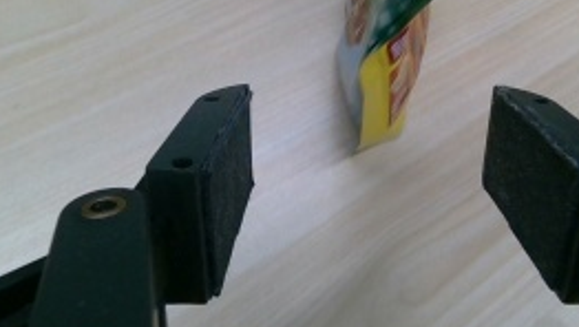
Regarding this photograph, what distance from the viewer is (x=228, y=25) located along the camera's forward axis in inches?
7.91

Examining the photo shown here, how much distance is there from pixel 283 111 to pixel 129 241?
12.1cm

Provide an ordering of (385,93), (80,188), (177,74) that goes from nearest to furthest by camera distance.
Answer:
(385,93), (80,188), (177,74)

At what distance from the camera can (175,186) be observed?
0.076 m

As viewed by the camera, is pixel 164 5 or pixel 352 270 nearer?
pixel 352 270

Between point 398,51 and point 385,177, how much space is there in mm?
55

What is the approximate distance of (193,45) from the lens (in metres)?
0.194

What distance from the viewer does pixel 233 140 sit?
0.089 m

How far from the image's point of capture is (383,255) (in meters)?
0.156

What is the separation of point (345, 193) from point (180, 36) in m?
0.094

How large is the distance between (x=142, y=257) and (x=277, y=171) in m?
0.107

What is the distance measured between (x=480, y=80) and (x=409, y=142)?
4.8cm

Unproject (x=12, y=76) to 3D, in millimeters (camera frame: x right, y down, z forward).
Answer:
(-100, -32, 183)

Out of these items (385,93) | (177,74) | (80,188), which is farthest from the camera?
(177,74)

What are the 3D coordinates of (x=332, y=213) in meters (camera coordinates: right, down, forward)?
(0.015, 0.016, 0.162)

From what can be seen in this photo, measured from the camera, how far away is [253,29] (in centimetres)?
20.1

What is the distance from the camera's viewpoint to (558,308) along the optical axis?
150mm

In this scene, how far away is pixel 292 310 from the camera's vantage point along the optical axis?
147 millimetres

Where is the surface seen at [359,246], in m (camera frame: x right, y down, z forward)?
(0.023, 0.027, 0.157)

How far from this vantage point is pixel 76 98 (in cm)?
17.9

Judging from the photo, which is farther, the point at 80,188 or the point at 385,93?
the point at 80,188

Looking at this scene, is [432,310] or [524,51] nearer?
[432,310]

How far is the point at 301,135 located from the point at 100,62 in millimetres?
82
